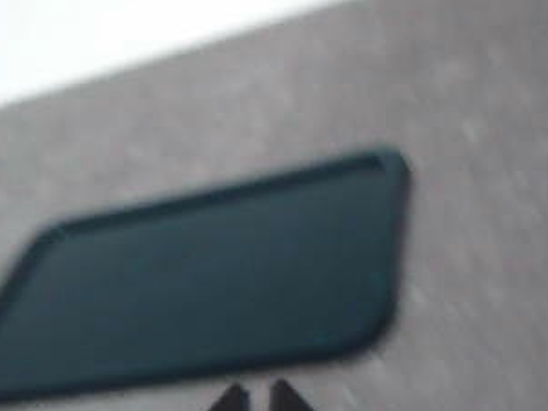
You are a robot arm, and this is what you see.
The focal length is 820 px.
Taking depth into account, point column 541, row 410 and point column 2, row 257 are 0.40 meters apart.
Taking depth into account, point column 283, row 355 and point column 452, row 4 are 0.37 meters apart.
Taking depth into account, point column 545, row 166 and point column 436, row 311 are 0.11 meters apart.
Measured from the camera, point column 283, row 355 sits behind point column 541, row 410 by 0.07 meters.
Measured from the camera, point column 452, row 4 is 0.63 meters away.
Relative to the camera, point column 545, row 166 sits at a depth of 0.42 meters.
